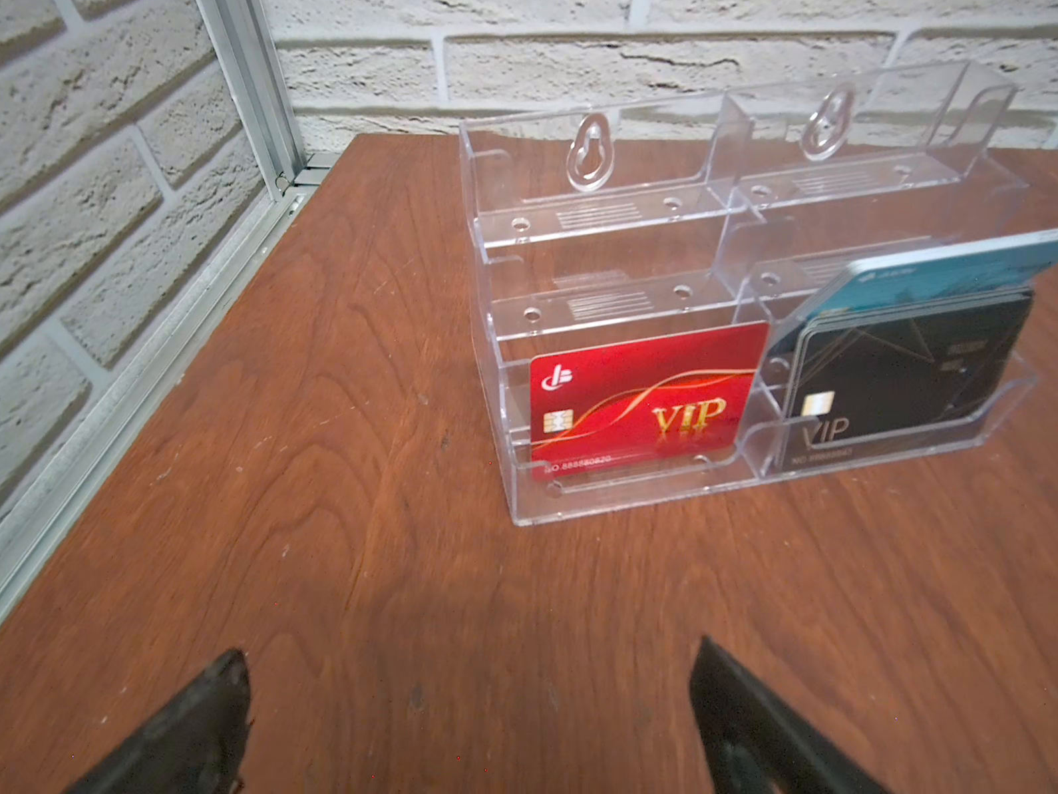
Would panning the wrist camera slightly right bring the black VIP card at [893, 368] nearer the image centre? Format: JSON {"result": "yes"}
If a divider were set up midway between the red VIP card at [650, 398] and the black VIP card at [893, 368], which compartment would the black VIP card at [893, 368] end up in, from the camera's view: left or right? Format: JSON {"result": "right"}
